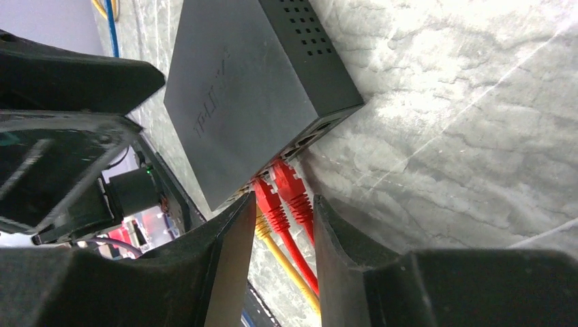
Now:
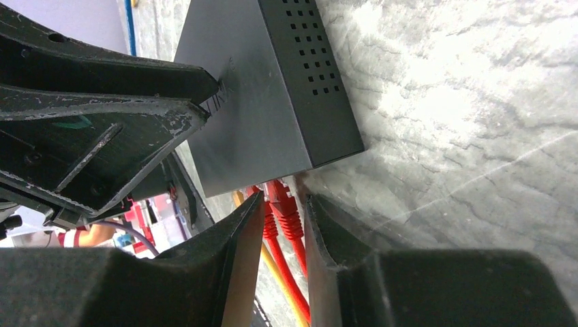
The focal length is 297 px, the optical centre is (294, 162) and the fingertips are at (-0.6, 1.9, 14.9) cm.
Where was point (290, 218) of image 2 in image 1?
[298, 200]
